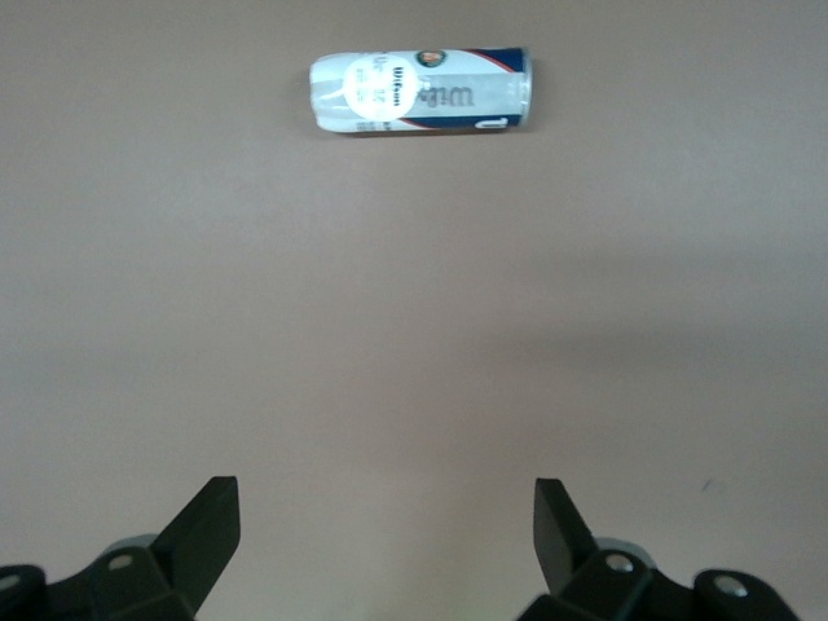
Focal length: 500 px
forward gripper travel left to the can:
333 mm
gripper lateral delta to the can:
19 mm right
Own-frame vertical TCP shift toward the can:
up
